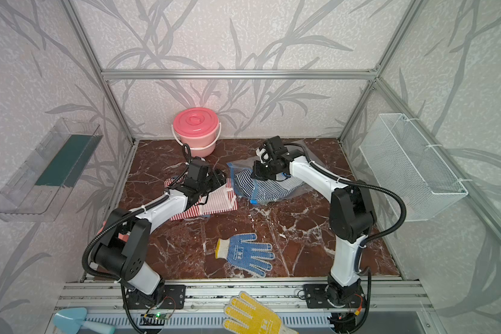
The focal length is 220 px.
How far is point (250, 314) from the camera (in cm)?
71.4
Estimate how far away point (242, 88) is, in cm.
103.8
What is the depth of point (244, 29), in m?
0.846
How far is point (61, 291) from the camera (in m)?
0.763
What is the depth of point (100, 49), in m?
0.890
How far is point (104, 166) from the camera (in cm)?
102.7
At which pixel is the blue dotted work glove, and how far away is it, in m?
(240, 251), 0.846 m
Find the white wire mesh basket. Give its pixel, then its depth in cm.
(426, 186), 61.5 cm
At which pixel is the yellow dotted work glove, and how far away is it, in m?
(261, 320), 0.706 m
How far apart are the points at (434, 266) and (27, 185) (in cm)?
128.6
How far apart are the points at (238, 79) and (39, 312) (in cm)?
109.1
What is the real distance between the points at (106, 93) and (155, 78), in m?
0.231
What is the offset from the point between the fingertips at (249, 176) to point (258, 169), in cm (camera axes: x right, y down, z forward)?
2.6, -3.5, -9.6
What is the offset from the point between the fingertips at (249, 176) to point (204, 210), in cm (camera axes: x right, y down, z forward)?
-19.0, 14.1, -2.0
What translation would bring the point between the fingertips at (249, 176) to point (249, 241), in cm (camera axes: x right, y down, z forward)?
-0.8, 25.0, -7.1
